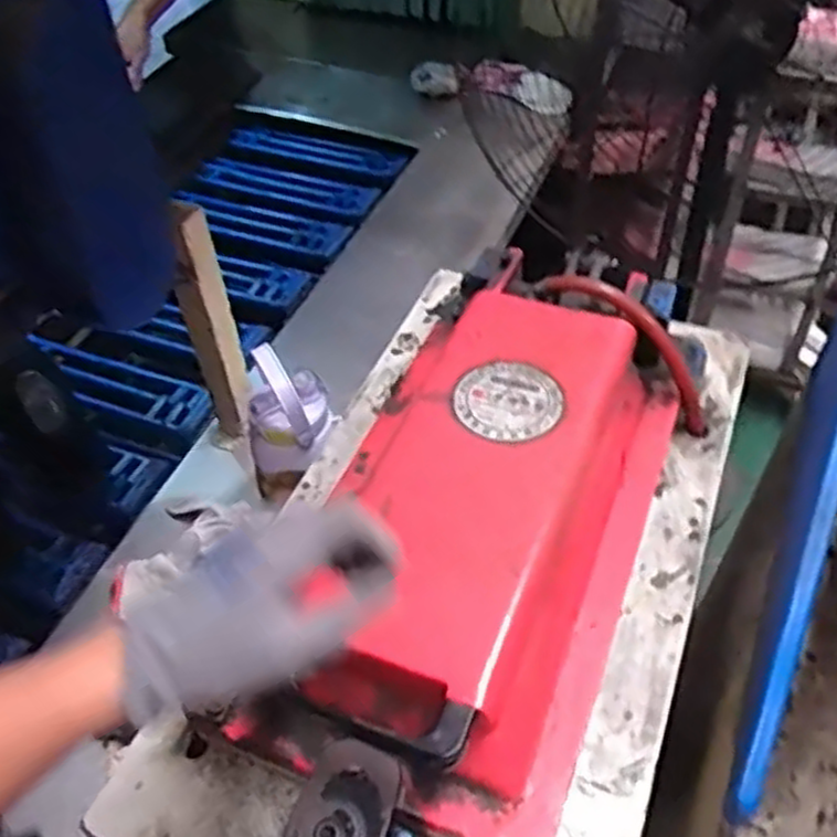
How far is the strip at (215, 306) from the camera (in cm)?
96.2
